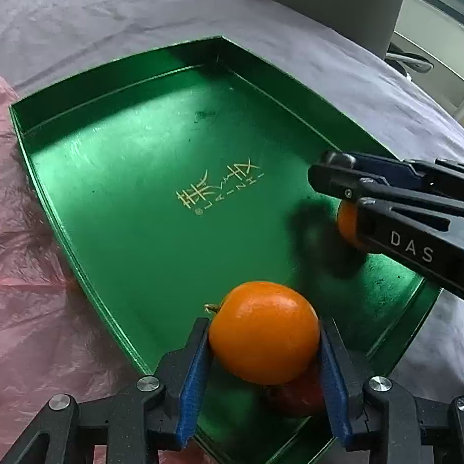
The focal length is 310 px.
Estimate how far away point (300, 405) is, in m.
0.110
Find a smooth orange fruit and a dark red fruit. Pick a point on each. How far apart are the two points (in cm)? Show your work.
Smooth orange fruit: at (264, 332), depth ≈ 9.4 cm
Dark red fruit: at (297, 396), depth ≈ 10.9 cm
Offset across the image ≈ 3.4 cm
Depth offset = 10.9 - 9.4 = 1.5 cm
Distance = sqrt(offset across the image^2 + depth offset^2) = sqrt(3.4^2 + 1.5^2) = 3.7 cm
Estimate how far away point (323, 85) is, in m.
0.283
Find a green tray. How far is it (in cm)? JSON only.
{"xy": [122, 191], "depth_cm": 17.6}
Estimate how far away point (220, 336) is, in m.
0.098
